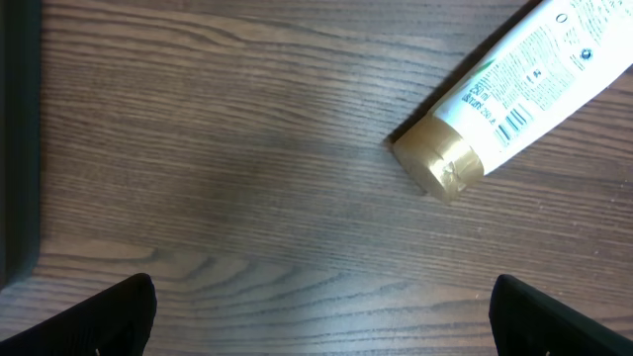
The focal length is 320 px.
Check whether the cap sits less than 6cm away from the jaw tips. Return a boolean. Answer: false
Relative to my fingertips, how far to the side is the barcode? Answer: right: 10.9cm
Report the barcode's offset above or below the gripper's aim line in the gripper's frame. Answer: up: 2.6cm
